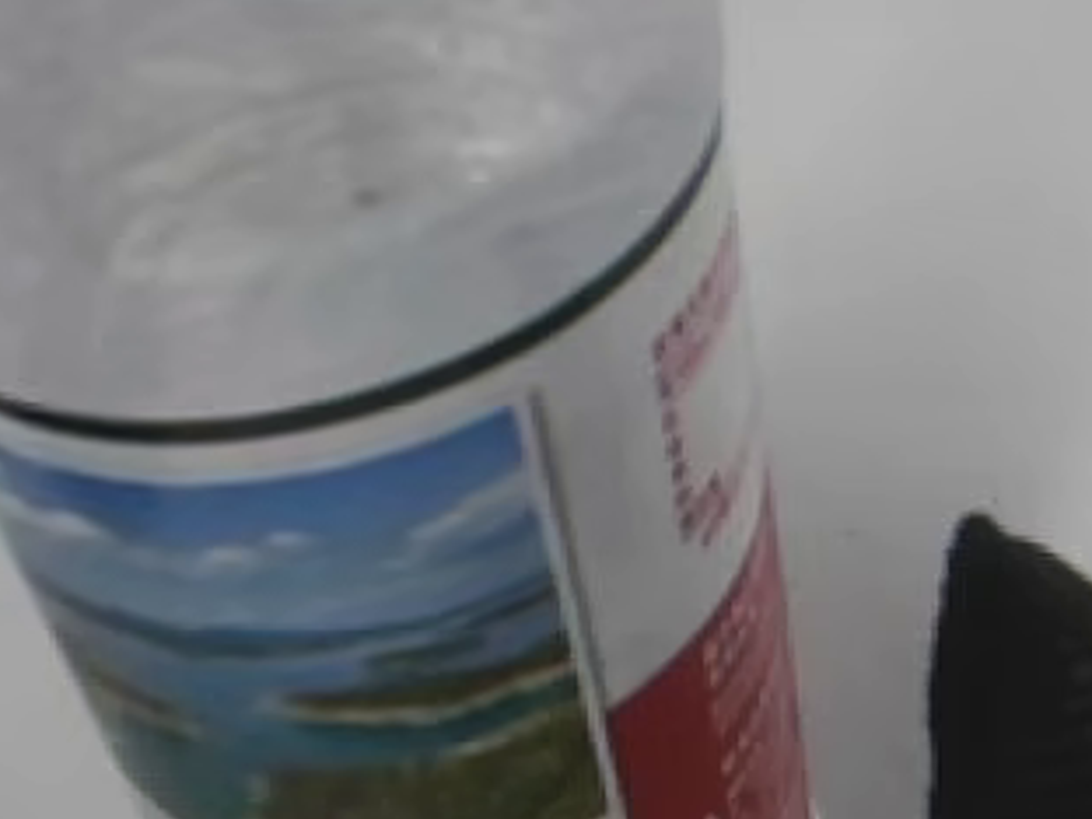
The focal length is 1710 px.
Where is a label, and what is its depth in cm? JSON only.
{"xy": [432, 663], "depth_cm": 11.8}
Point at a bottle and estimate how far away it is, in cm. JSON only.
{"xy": [271, 491], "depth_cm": 10.9}
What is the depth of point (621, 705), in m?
0.13
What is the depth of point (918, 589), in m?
0.24
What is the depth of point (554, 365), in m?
0.11
